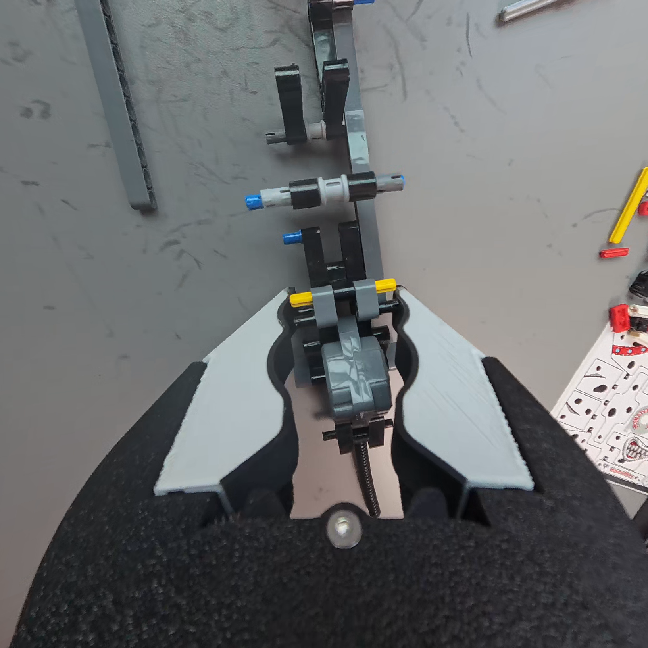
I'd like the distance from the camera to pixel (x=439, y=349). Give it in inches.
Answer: Seen from the camera, pixel (x=439, y=349) lies at a depth of 3.7 inches.
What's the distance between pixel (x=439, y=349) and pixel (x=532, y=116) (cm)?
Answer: Measured in 3D, the distance from pixel (x=439, y=349) to pixel (x=532, y=116) is 13.4 centimetres.
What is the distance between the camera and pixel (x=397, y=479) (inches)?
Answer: Along the camera's viewing axis, pixel (x=397, y=479) is 8.0 inches out.
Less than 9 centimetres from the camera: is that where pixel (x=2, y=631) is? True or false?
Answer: false
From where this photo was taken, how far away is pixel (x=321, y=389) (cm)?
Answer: In camera coordinates, pixel (x=321, y=389) has a depth of 17.8 centimetres.
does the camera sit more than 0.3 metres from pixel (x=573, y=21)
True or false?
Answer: false
